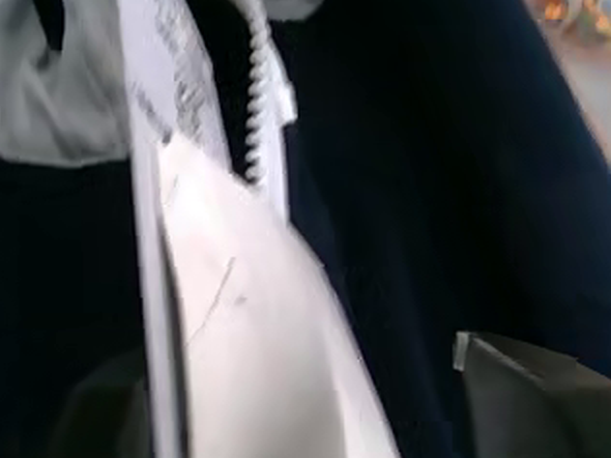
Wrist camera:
Prompt: Work out how far the spot at (468, 176) is from the camera's viewpoint. Report lengths in cm. Round it. Digits only.
Response: 20

Prompt: what is the distance from camera to the spot at (16, 24) minus the distance to the spot at (203, 399)
Report lengths in cm. Round it. Digits only.
Response: 7

Prompt: If you measured straight from the spot at (451, 163) to the spot at (4, 159) with a ruler, what would you get? Report lengths in cm. Round it. Digits only.
Response: 11

Prompt: Is the spot at (4, 159) or the spot at (451, 163) the nearer one?
Response: spot at (4, 159)

Prompt: Compute the depth of the spot at (484, 219) in camera coordinates. Report lengths in cm. Round it. Digits only.
Response: 20

Prompt: What depth does the camera see the spot at (517, 159) at? Report lengths in cm. Round it. Digits only.
Response: 19

